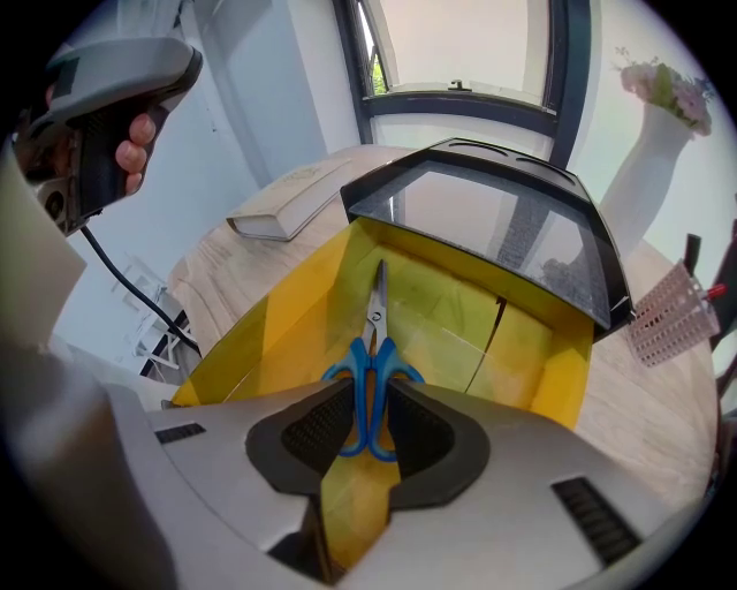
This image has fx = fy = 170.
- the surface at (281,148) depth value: 0.761 m
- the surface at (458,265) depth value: 0.137 m
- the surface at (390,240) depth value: 0.176 m
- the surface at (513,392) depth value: 0.089 m
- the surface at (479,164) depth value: 0.149 m
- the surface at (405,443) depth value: 0.079 m
